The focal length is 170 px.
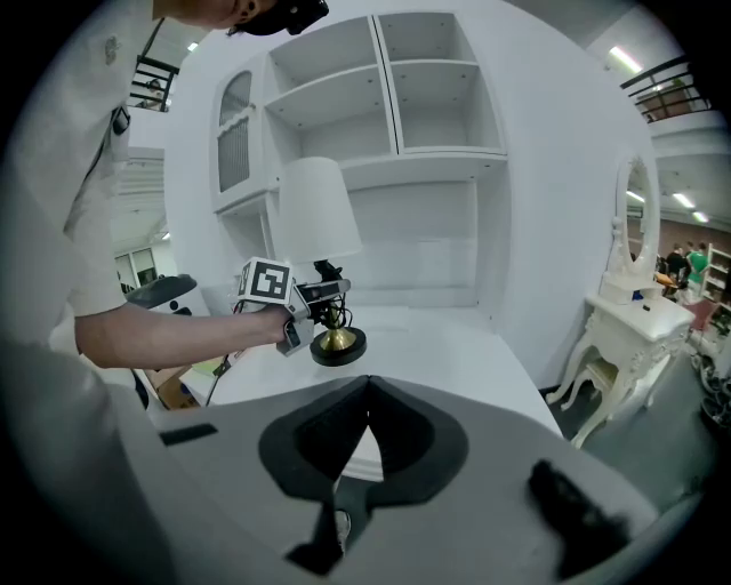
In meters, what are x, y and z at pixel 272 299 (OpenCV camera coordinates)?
(-0.137, 0.012, 0.231)

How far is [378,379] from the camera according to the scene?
0.338 feet

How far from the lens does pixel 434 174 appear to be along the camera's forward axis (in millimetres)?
478

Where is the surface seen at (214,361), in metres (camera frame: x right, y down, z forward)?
(-0.495, 0.226, 0.426)

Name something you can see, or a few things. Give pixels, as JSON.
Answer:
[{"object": "mirror", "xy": [634, 216]}]

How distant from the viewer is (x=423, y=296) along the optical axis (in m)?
0.714

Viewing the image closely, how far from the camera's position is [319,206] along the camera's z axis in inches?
9.87

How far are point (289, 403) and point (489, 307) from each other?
66.3cm

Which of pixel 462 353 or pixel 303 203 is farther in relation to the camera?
pixel 462 353

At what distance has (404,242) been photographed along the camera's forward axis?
672 millimetres

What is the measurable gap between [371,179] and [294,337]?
21.26 inches

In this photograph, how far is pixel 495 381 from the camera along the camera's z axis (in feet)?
1.057

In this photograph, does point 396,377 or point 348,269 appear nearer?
point 396,377

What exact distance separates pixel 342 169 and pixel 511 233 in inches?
19.25

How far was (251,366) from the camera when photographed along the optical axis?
17.80 inches

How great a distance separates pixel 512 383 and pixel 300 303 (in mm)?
482

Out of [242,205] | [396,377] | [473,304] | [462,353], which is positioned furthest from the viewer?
[473,304]

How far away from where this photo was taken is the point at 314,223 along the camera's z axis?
254mm
